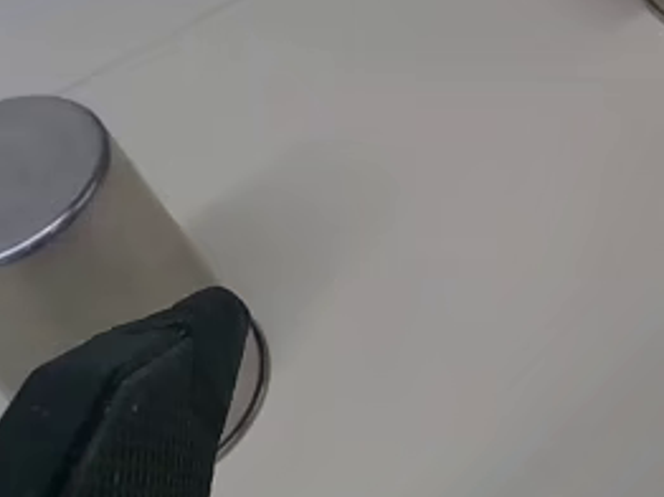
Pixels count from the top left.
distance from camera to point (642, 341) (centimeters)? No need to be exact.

24 cm

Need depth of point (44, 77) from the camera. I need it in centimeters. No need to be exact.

38 cm

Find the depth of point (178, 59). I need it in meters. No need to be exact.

0.37 m

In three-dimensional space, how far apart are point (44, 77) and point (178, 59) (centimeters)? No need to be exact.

5 cm

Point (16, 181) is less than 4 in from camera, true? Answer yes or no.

No

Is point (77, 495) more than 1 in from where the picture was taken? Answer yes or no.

Yes

